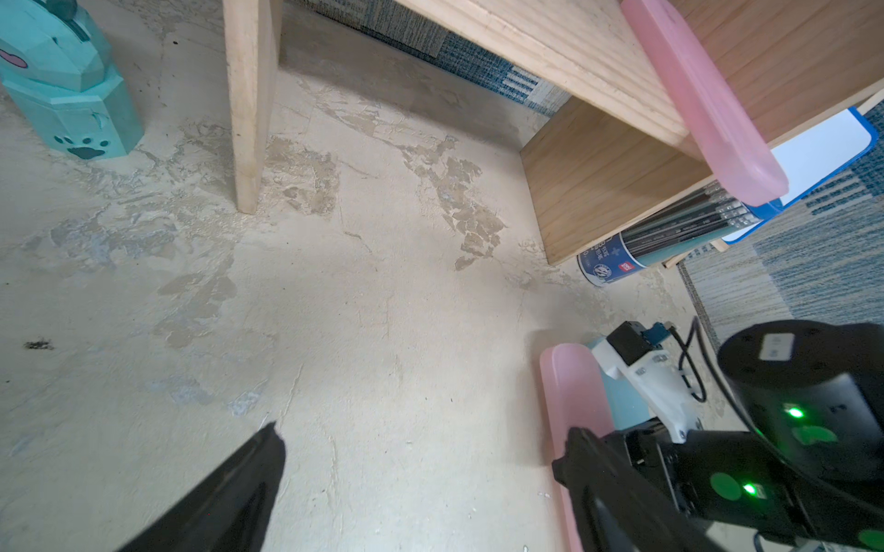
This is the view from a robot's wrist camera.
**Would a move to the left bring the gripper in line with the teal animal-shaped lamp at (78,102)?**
yep

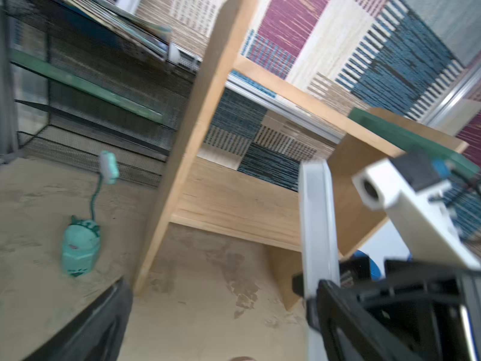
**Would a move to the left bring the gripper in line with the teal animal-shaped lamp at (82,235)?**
yep

